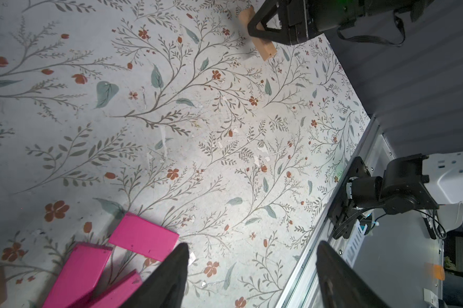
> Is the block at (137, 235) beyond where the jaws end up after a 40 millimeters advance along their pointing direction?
Yes
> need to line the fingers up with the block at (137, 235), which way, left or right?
left
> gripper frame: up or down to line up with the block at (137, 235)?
Down
